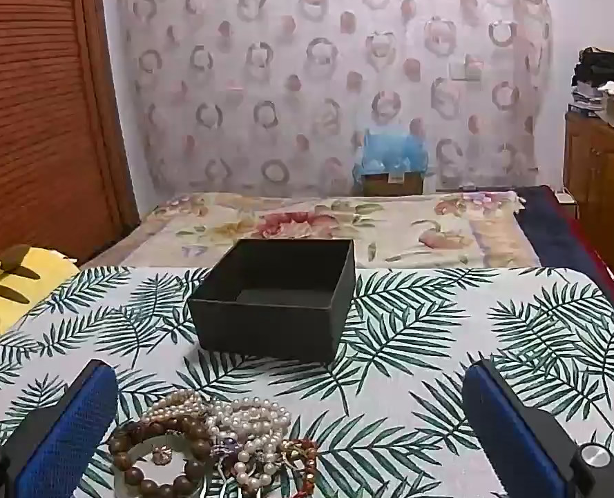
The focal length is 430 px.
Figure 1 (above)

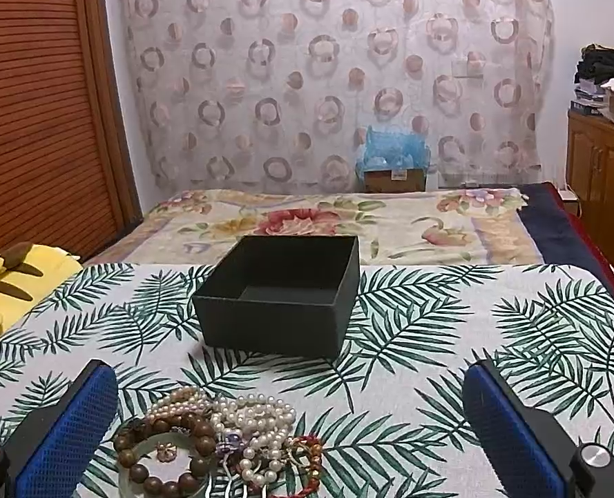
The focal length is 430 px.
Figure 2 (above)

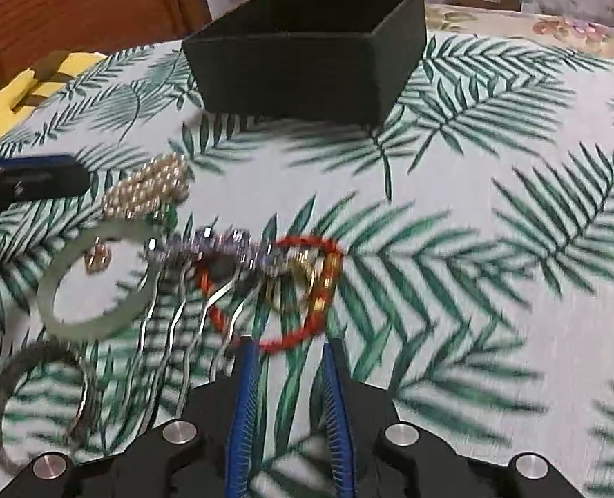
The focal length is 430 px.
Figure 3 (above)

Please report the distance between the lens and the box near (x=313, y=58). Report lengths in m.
0.21

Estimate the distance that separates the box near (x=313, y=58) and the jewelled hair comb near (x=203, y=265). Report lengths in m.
0.12

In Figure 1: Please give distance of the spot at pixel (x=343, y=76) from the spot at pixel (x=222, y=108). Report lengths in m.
0.68

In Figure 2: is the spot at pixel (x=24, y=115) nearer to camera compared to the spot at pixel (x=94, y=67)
yes

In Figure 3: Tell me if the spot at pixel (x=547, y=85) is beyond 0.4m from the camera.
no

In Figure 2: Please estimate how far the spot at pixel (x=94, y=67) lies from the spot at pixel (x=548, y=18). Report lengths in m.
2.10

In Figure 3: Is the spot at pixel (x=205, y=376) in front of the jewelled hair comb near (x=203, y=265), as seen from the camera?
yes

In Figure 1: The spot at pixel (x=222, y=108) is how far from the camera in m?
2.19

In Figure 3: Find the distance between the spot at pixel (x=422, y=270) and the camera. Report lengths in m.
0.16

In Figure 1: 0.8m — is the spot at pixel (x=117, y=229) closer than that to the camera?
no

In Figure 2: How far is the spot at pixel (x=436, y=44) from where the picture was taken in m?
1.90

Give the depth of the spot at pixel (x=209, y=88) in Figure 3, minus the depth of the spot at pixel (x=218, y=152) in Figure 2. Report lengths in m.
-2.03

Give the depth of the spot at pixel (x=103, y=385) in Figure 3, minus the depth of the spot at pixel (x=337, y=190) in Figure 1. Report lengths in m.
-2.15

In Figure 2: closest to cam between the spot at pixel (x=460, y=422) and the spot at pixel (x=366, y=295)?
spot at pixel (x=460, y=422)

